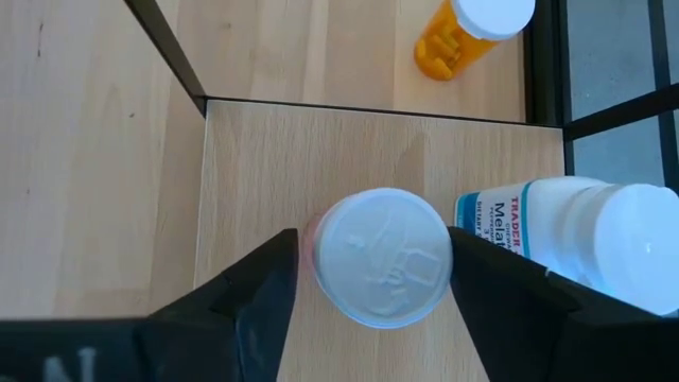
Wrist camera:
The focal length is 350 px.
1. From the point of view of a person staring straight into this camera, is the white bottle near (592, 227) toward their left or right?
Left
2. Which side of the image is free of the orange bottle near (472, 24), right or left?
Left
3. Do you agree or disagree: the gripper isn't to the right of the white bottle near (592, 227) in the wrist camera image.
Agree
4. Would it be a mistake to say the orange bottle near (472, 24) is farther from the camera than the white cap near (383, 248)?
No
